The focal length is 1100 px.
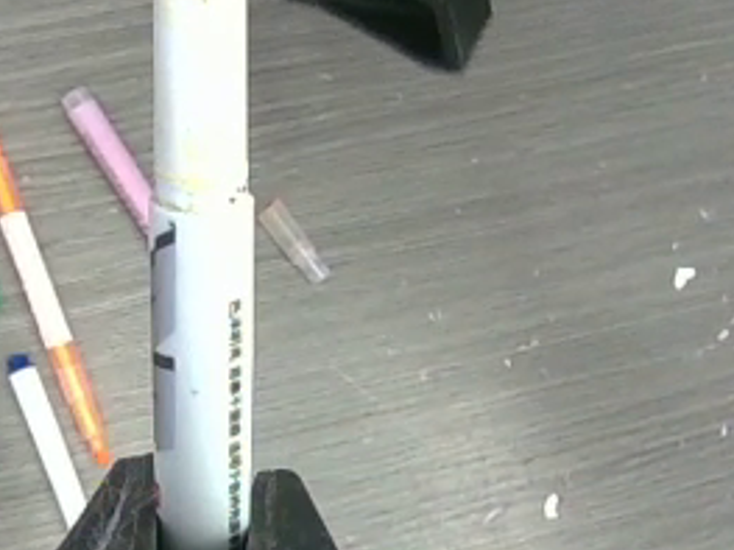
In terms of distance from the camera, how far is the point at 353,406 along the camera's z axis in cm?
40.5

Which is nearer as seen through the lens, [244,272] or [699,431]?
[244,272]

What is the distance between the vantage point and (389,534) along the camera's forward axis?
0.403 meters

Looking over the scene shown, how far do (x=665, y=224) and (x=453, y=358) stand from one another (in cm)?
10.5

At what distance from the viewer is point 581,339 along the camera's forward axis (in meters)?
0.438

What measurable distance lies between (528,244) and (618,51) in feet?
0.288

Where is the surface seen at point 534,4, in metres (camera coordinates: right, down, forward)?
(0.064, -0.105, 0.449)

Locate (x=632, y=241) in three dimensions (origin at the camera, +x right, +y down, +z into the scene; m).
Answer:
(0.102, -0.012, 0.450)

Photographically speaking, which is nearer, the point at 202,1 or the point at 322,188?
the point at 202,1

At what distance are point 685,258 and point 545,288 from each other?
2.43 inches

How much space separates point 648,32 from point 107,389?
10.19 inches

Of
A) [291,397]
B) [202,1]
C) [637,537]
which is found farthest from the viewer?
[637,537]

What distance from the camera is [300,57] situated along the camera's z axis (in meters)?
0.416

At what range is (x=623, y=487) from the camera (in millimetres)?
436

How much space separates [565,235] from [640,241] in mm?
32

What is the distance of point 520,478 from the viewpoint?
422 mm

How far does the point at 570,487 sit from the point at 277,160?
0.167 metres

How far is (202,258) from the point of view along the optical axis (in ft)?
0.328

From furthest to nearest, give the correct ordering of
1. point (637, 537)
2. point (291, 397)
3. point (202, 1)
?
point (637, 537) > point (291, 397) > point (202, 1)

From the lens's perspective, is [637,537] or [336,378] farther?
[637,537]

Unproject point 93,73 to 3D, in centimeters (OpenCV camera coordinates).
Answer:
(-9.9, -7.2, 39.0)

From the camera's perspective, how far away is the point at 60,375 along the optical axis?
0.367 metres

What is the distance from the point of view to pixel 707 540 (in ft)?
1.457
